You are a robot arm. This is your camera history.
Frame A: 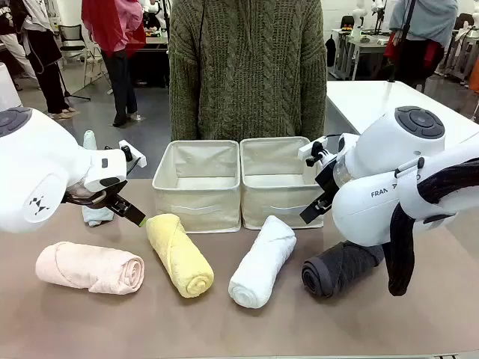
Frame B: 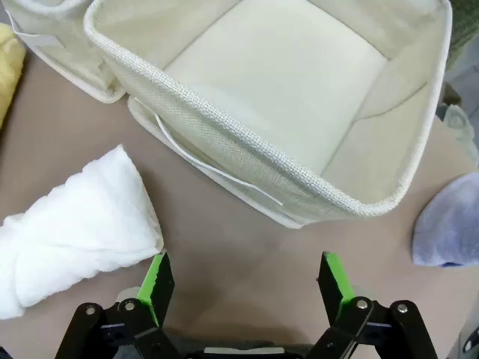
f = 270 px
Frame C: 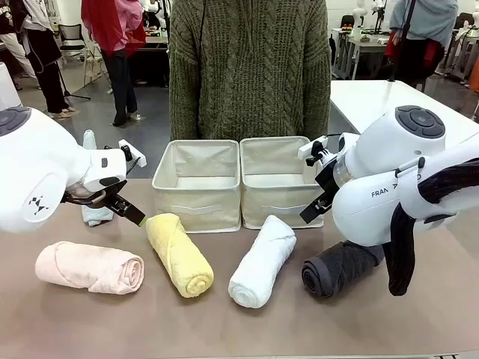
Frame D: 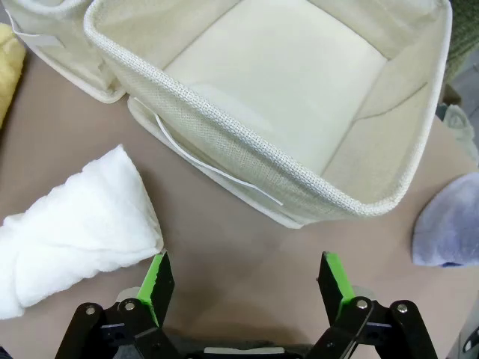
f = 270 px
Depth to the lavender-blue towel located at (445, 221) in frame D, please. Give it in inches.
8.8 inches

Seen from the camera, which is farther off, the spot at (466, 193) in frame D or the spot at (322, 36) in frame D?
the spot at (322, 36) in frame D

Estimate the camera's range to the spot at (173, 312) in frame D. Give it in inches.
9.1 inches

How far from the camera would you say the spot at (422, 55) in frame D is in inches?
7.6 inches

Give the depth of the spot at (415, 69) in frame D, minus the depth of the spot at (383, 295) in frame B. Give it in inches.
-2.7 inches

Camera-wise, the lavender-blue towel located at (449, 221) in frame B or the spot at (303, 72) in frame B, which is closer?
the lavender-blue towel located at (449, 221) in frame B

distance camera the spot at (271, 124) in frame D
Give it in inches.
10.5 inches

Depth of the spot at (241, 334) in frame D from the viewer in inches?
9.3 inches

